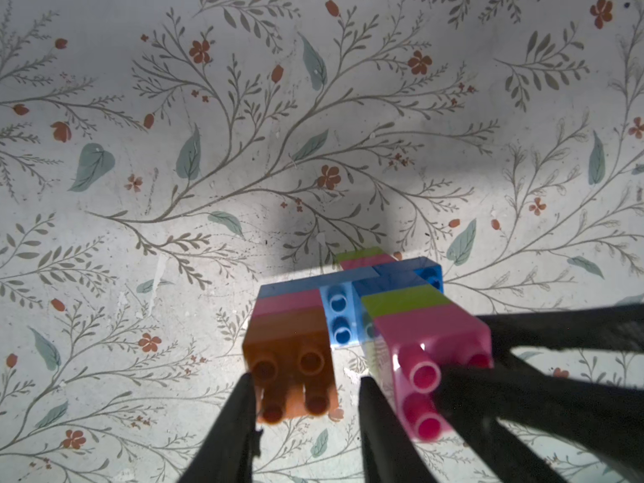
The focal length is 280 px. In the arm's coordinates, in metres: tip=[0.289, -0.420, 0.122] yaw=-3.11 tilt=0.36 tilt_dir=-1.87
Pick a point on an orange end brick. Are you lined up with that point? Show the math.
Orange end brick: at (292, 341)
Going straight down, the gripper lands at: (314, 382)
Offset right in the image ≈ -0.008 m
Offset up in the image ≈ 0.013 m
Image right, in the arm's axes = (cos(yaw), sin(yaw)) = (cos(-3.11), sin(-3.11)) = (-1.000, -0.032)
Image up, in the arm's axes = (-sin(yaw), cos(yaw)) = (0.032, -1.000)
Move = offset right × image right + offset up × image up = -0.008 × (-1.000, -0.032) + 0.013 × (0.032, -1.000) = (0.008, -0.013) m
Target = tip + move = (0.289, -0.420) + (0.008, -0.013) = (0.297, -0.433) m
Distance to move = √(0.008² + (-0.013)²) = 0.015 m
Lined up (within 0.02 m)? 0.015 < 0.02, so yes
